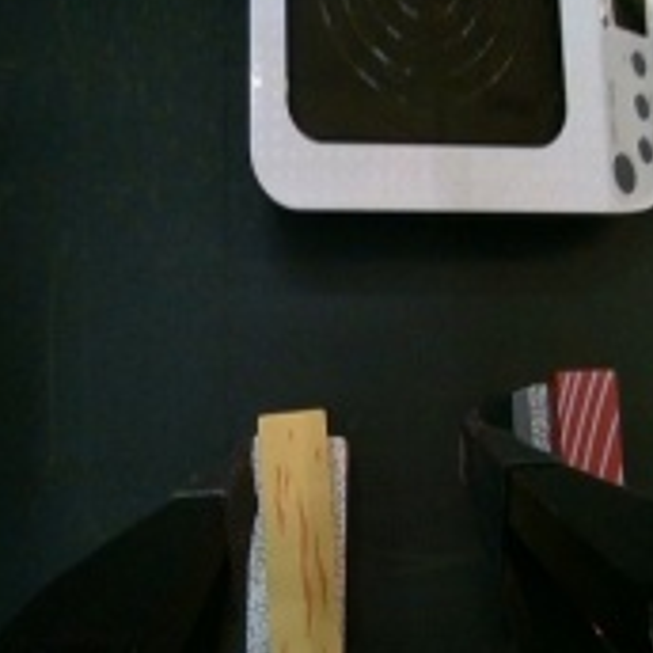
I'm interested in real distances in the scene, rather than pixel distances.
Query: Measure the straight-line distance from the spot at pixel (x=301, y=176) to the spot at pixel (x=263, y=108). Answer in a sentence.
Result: The distance from the spot at pixel (x=301, y=176) to the spot at pixel (x=263, y=108) is 0.025 meters.
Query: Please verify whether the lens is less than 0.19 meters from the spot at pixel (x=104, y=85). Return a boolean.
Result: False
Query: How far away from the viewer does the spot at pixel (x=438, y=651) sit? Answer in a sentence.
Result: The distance between the lens and the spot at pixel (x=438, y=651) is 0.234 meters.
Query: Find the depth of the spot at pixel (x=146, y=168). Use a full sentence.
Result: The distance from the camera to the spot at pixel (x=146, y=168) comes out to 0.256 meters.
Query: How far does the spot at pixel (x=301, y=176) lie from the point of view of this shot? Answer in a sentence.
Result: The camera is separated from the spot at pixel (x=301, y=176) by 0.235 meters.
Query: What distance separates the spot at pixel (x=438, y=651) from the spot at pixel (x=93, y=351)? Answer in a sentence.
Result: The 3D distance between the spot at pixel (x=438, y=651) and the spot at pixel (x=93, y=351) comes to 0.167 meters.
